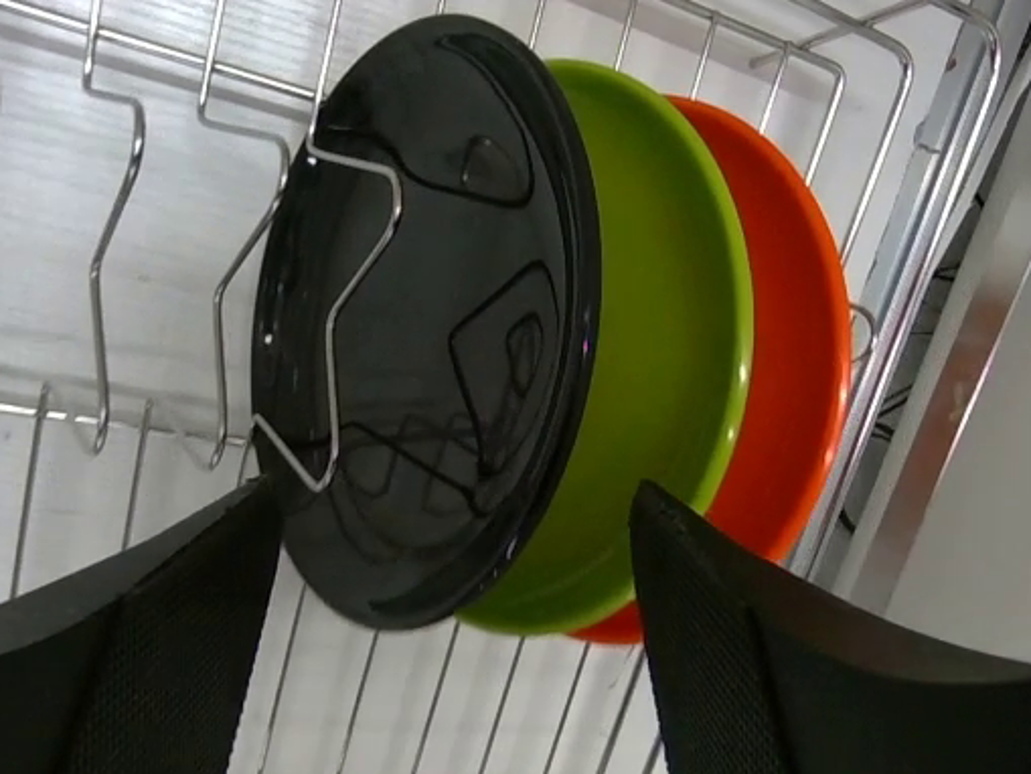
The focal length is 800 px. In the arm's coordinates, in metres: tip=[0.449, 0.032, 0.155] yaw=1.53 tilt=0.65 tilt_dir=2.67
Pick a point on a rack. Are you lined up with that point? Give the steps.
Rack: pixel (448, 752)
Spot straight below the gripper: (405, 426)
Offset right in the picture ≈ 0.038 m
Offset up in the picture ≈ -0.192 m
Picture right, in the arm's axes = (cos(yaw), sin(yaw)) = (cos(1.53), sin(1.53)) = (0.041, 0.999)
Picture up, in the arm's axes = (-sin(yaw), cos(yaw)) = (-0.999, 0.041)
Move = offset right * picture right + offset up * picture up = 0.038 * (0.041, 0.999) + (-0.192) * (-0.999, 0.041) = (0.193, 0.030) m
New position = tip + move = (0.449, 0.032) + (0.193, 0.030) = (0.642, 0.062) m
Length of the move = sqrt(0.193^2 + 0.030^2) = 0.195 m
Lined up (within 0.02 m)? 0.195 >= 0.02, so no
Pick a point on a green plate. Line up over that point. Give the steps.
Green plate: pixel (673, 355)
Spot straight below the gripper: (405, 426)
Offset right in the picture ≈ 0.054 m
Offset up in the picture ≈ 0.020 m
Picture right, in the arm's axes = (cos(yaw), sin(yaw)) = (cos(1.53), sin(1.53)) = (0.041, 0.999)
Picture up, in the arm's axes = (-sin(yaw), cos(yaw)) = (-0.999, 0.041)
Move = offset right * picture right + offset up * picture up = 0.054 * (0.041, 0.999) + 0.020 * (-0.999, 0.041) = (-0.018, 0.055) m
New position = tip + move = (0.449, 0.032) + (-0.018, 0.055) = (0.431, 0.087) m
Length of the move = sqrt((-0.018)^2 + 0.055^2) = 0.058 m
Lined up to begin with (within 0.02 m)? 0.058 >= 0.02, so no
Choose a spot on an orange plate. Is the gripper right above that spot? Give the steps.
Orange plate: pixel (790, 436)
Spot straight below the gripper: (405, 426)
Offset right in the picture ≈ 0.077 m
Offset up in the picture ≈ 0.004 m
Picture right, in the arm's axes = (cos(yaw), sin(yaw)) = (cos(1.53), sin(1.53)) = (0.041, 0.999)
Picture up, in the arm's axes = (-sin(yaw), cos(yaw)) = (-0.999, 0.041)
Move = offset right * picture right + offset up * picture up = 0.077 * (0.041, 0.999) + 0.004 * (-0.999, 0.041) = (-0.001, 0.077) m
New position = tip + move = (0.449, 0.032) + (-0.001, 0.077) = (0.448, 0.109) m
Length of the move = sqrt((-0.001)^2 + 0.077^2) = 0.077 m
Lined up (within 0.02 m)? 0.077 >= 0.02, so no
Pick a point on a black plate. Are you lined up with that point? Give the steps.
Black plate: pixel (466, 335)
Spot straight below the gripper: (405, 426)
Offset right in the picture ≈ 0.012 m
Offset up in the picture ≈ 0.025 m
Picture right, in the arm's axes = (cos(yaw), sin(yaw)) = (cos(1.53), sin(1.53)) = (0.041, 0.999)
Picture up, in the arm's axes = (-sin(yaw), cos(yaw)) = (-0.999, 0.041)
Move = offset right * picture right + offset up * picture up = 0.012 * (0.041, 0.999) + 0.025 * (-0.999, 0.041) = (-0.024, 0.013) m
New position = tip + move = (0.449, 0.032) + (-0.024, 0.013) = (0.425, 0.045) m
Length of the move = sqrt((-0.024)^2 + 0.013^2) = 0.027 m
Lined up (within 0.02 m)? 0.027 >= 0.02, so no
